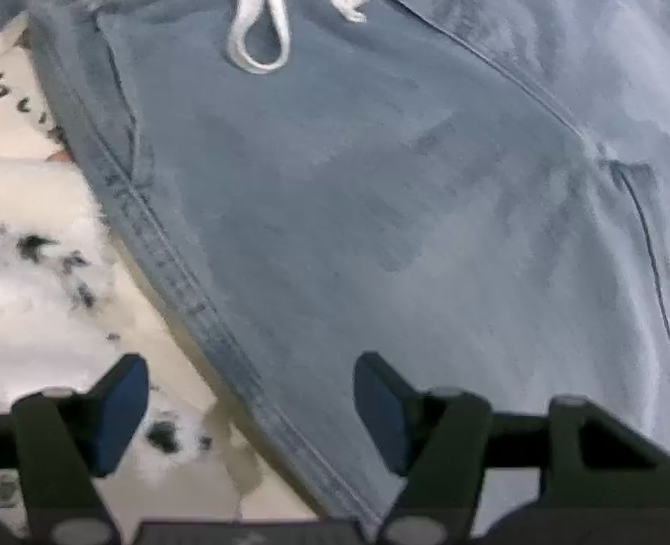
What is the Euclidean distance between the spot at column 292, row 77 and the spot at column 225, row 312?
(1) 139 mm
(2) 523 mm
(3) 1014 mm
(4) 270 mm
(1) 139 mm

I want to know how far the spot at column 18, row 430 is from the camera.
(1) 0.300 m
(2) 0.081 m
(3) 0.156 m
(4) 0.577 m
(2) 0.081 m

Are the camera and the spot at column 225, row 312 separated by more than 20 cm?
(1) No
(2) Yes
(2) Yes

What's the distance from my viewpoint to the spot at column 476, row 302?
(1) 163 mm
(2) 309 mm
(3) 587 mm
(2) 309 mm

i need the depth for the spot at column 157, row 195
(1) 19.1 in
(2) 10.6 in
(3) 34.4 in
(2) 10.6 in

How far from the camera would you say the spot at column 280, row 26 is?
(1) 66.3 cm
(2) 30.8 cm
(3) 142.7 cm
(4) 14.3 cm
(2) 30.8 cm

